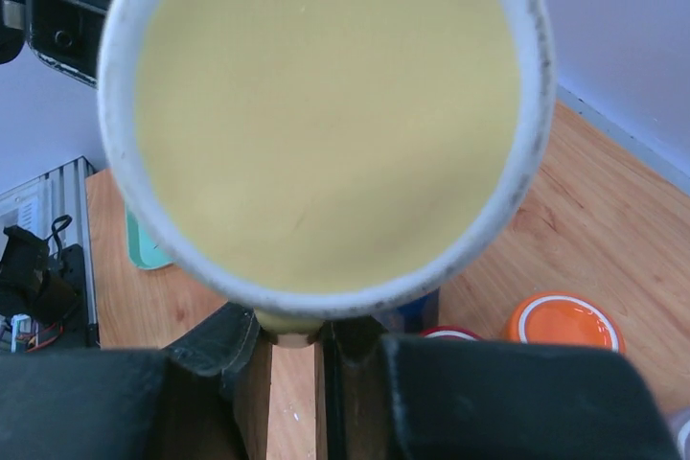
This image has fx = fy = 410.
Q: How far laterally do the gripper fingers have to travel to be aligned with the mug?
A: 0.019 meters to the right.
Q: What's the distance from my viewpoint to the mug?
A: 0.063 meters.
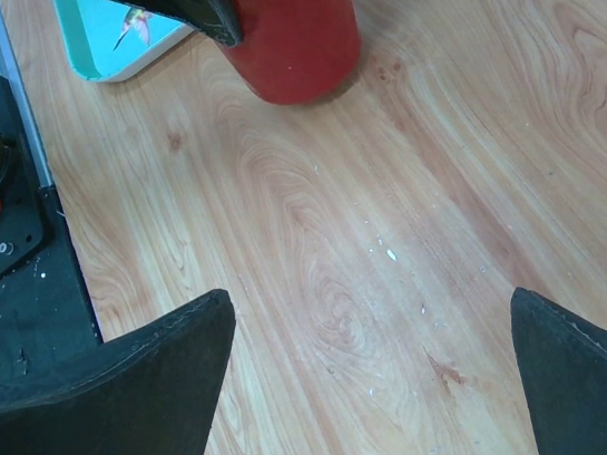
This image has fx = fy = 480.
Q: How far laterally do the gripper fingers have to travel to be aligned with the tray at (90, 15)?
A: 0.250 meters to the left.
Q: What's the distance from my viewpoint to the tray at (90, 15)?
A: 0.427 meters.
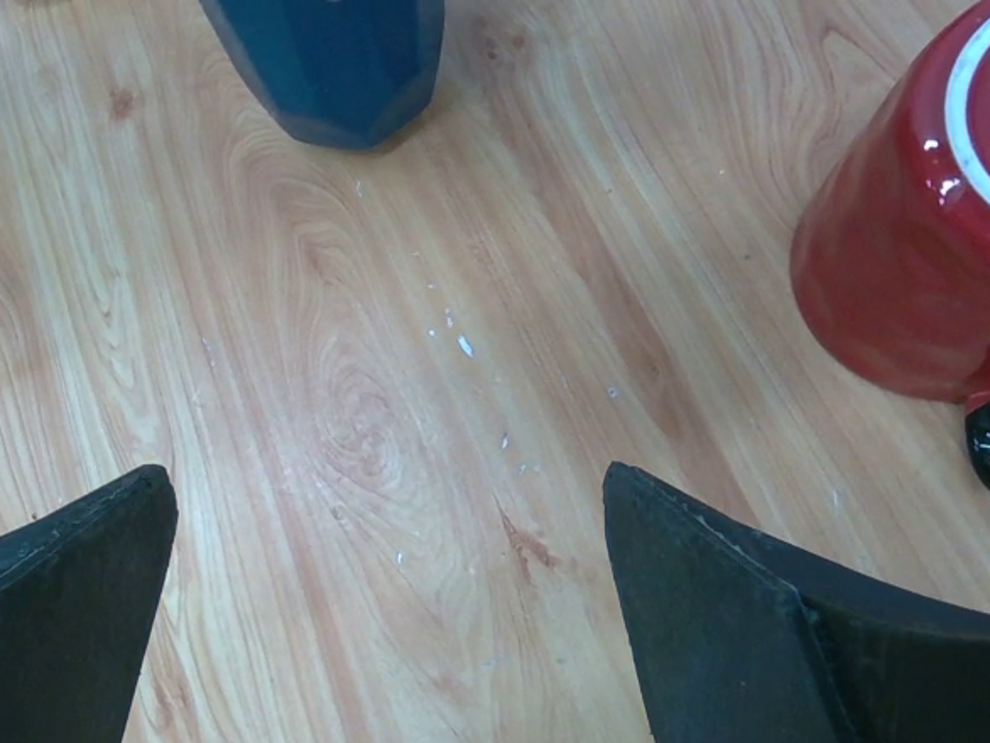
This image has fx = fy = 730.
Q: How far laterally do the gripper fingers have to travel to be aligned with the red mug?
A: 0.132 meters to the right.
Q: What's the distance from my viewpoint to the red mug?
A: 0.162 meters.
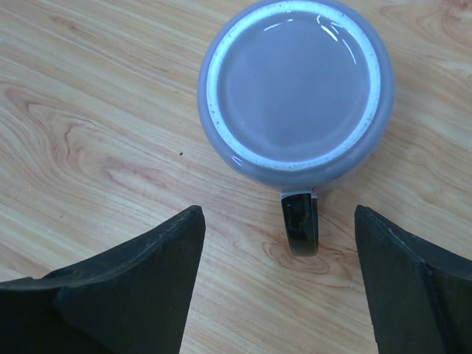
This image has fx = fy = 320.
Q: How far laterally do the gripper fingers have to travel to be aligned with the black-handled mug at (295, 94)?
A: 0.012 meters to the right.
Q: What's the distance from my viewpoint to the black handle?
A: 0.145 meters.
